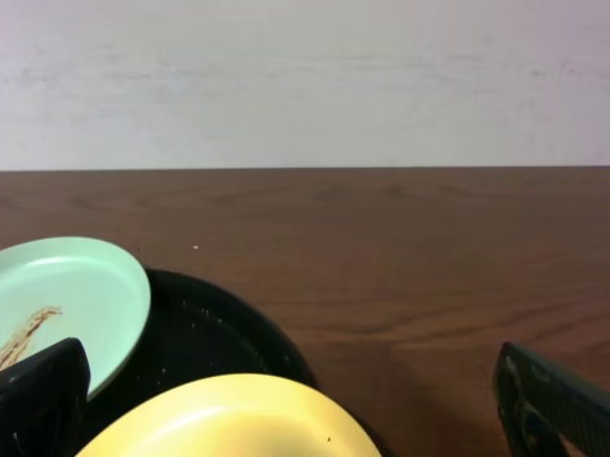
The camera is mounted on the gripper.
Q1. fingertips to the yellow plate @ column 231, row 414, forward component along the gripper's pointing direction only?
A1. About 10.7 cm.

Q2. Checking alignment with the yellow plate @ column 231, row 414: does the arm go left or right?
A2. Left, judging by the image.

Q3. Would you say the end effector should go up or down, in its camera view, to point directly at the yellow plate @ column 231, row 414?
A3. Down.

